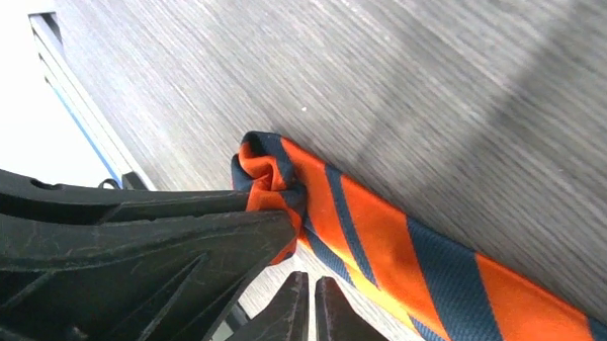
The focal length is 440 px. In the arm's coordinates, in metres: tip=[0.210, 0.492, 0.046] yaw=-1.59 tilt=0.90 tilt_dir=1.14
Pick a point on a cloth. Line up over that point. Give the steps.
Cloth: pixel (471, 306)
Where the gripper would land: (354, 259)
Gap right in the picture: about 0.047 m
Gap up in the picture: about 0.008 m, ignoring height (the point only appears below the landing spot because of the viewpoint)
Picture right, in the arm's axes = (cos(yaw), sin(yaw)) = (cos(-1.59), sin(-1.59)) = (-0.019, -1.000)
Picture up, in the arm's axes = (-sin(yaw), cos(yaw)) = (1.000, -0.019)
Move = gap right * picture right + gap up * picture up = 0.047 * (-0.019, -1.000) + 0.008 * (1.000, -0.019) = (0.007, -0.047) m
Target = tip + move = (0.210, 0.492) + (0.007, -0.047) = (0.217, 0.445) m
Length of the move = sqrt(0.007^2 + (-0.047)^2) = 0.048 m
Already lined up (within 0.02 m)? 0.048 >= 0.02, so no
